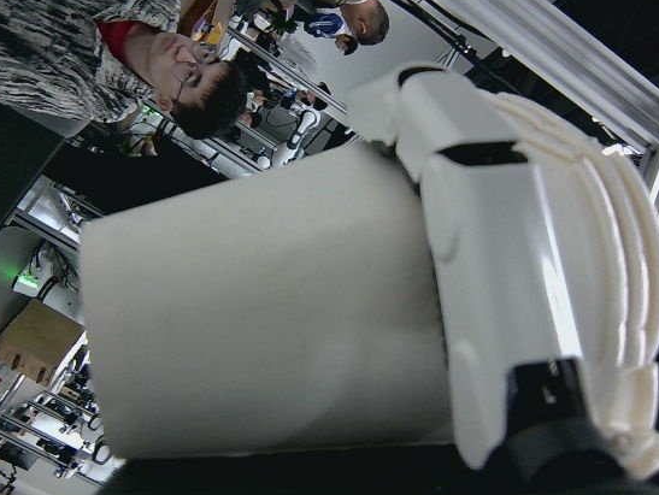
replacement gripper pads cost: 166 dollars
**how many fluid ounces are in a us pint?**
16 fluid ounces

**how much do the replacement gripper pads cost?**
166 dollars

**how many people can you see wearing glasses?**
just one

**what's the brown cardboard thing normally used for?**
it's used for packing, storing or shipping things.

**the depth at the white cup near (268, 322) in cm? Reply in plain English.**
The depth is 12.1cm.

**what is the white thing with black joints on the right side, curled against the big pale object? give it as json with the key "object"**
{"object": "robot hand finger"}

